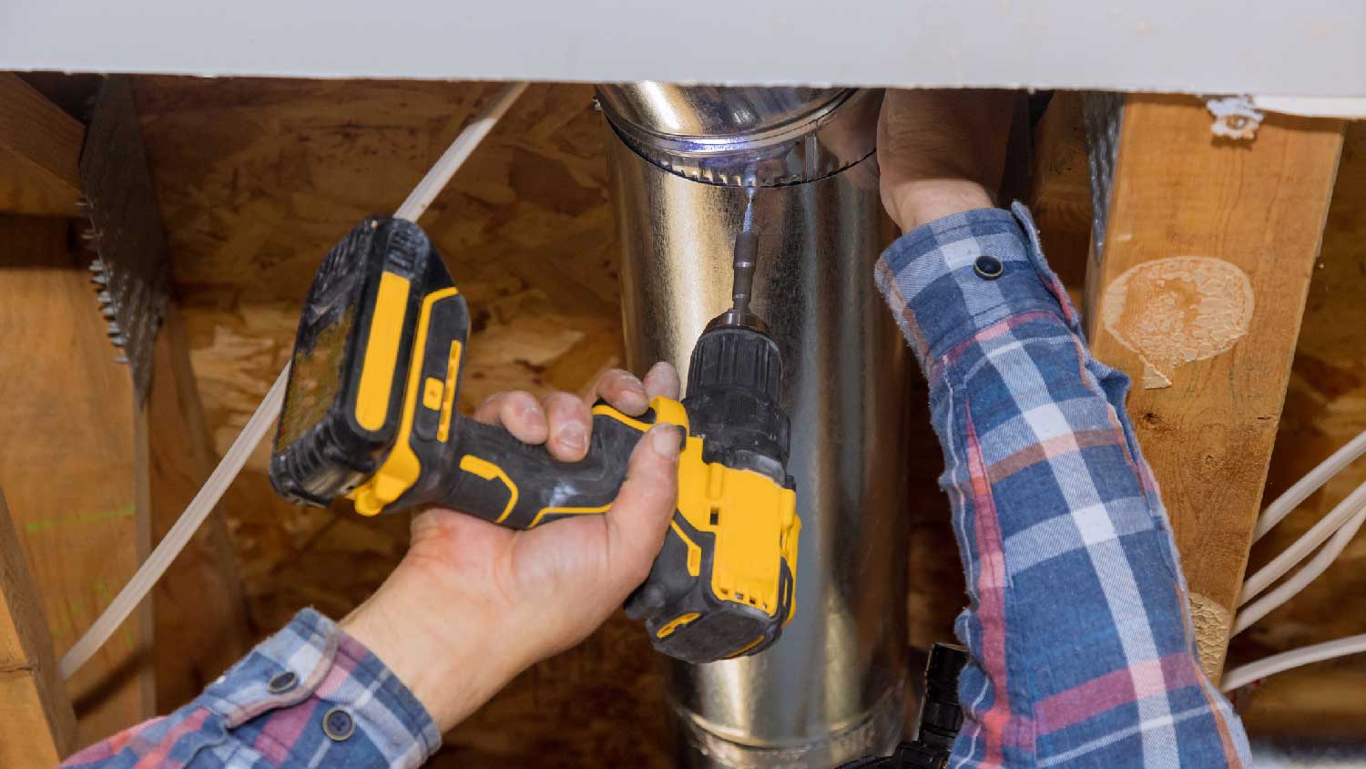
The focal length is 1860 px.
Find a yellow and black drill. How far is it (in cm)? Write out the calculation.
Position in the image: (504, 479)
Opposite edges: (295, 341), (795, 541)
Apparent span = √((795 − 295)² + (541 − 341)²) = 539 px
True span ≈ 20.0 cm
Distance = focal length × true span ÷ apparent span = 1860 × 20.0 ÷ 539 = 69.0 cm
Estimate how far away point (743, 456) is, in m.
0.735
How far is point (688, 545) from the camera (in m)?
0.725
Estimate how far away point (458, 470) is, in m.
0.679
